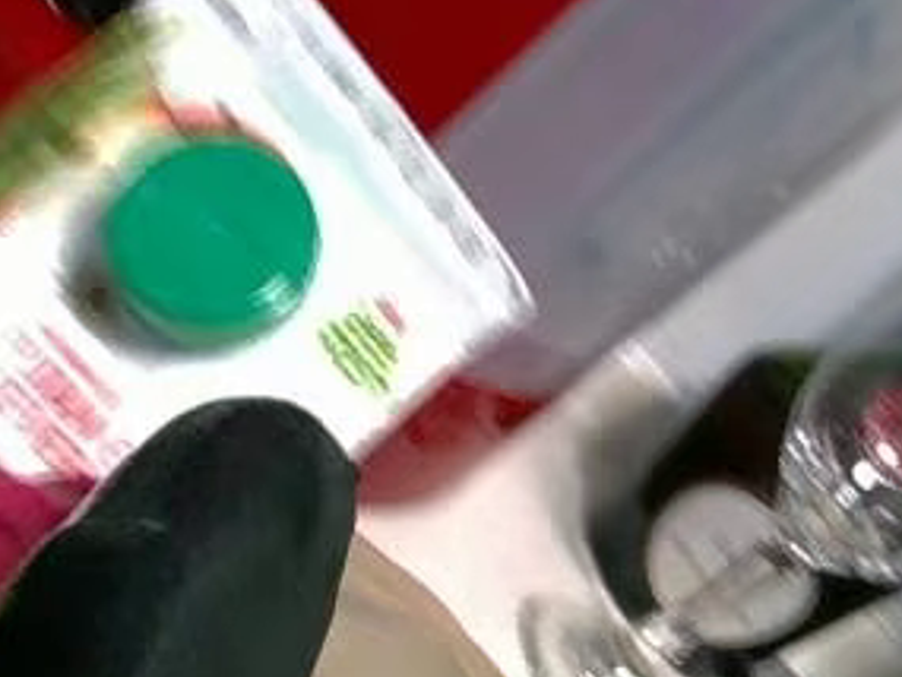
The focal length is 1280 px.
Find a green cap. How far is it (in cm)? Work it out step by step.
Position in the image: (213, 242)
Edges: (99, 242), (318, 242)
Span in pixels = 318 - 99 = 219 px
True span ≈ 2.7 cm
Depth = focal length · true span / span in pixels = 1280 · 2.7 / 219 = 15.8 cm
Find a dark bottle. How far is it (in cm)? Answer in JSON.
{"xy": [701, 533], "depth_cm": 42.2}
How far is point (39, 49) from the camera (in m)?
0.284
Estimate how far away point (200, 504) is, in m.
0.079
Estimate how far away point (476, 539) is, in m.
0.393
